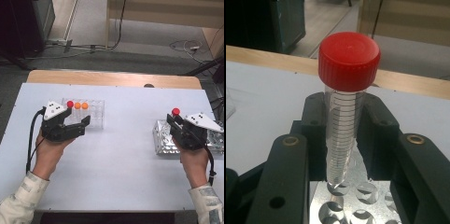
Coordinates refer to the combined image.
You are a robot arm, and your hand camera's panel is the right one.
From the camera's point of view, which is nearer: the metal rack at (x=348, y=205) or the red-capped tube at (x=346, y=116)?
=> The red-capped tube, it seems.
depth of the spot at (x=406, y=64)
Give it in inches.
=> Roughly 73.6 inches from the viewpoint.
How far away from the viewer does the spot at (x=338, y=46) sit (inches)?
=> Roughly 2.5 inches.
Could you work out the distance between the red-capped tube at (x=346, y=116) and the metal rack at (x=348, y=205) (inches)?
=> That's roughly 4.0 inches.
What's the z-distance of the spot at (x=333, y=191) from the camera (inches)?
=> About 6.3 inches from the camera.
